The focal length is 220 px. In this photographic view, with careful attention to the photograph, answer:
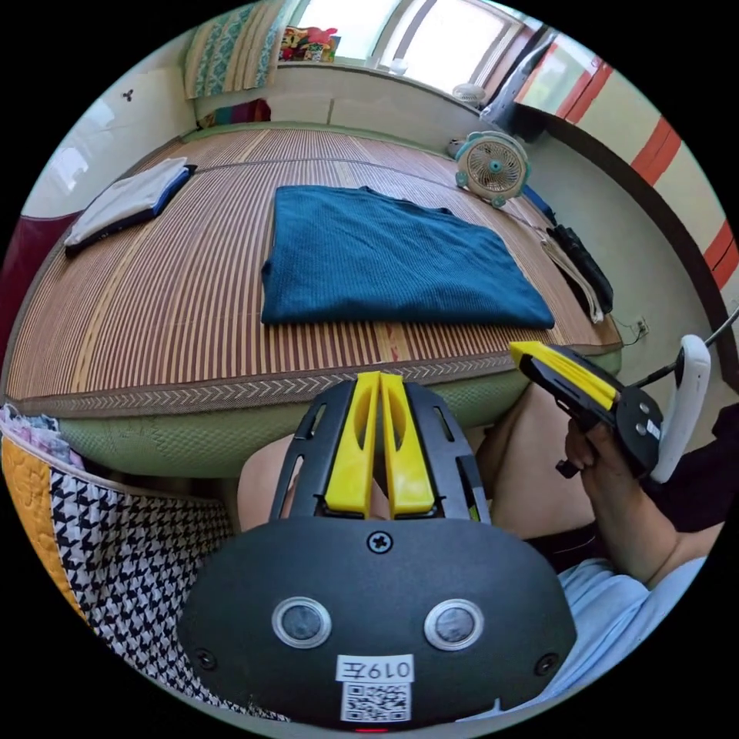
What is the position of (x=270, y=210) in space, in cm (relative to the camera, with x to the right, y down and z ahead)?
(-26.5, -42.1, 42.1)

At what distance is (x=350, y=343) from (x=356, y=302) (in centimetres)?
7.3

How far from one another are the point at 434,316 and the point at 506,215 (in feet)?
4.128

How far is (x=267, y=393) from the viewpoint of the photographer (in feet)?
0.949

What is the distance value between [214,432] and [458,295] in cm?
52.5

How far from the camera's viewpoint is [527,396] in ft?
1.656

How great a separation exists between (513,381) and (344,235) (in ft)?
1.775

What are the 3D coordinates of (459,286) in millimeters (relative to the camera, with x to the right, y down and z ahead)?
(195, -200, 445)

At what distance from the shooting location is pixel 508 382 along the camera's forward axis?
0.486 m

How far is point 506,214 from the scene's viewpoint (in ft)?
3.295

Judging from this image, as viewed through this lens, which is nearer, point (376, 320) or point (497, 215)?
point (376, 320)

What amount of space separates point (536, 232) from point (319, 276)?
173.5 centimetres

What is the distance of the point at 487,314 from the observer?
18.12 inches

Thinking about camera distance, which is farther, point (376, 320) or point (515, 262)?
point (515, 262)

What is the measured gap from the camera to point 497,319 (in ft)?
1.566

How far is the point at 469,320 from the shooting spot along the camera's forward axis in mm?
450

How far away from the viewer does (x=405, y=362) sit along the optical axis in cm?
37.6

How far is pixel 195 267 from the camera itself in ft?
1.021

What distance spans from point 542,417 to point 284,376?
57.4 cm

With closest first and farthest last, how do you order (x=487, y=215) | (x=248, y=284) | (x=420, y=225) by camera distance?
(x=248, y=284)
(x=420, y=225)
(x=487, y=215)

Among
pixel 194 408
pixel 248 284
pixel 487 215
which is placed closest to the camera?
pixel 194 408

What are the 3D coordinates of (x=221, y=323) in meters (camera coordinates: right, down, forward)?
(-0.248, -0.084, 0.294)
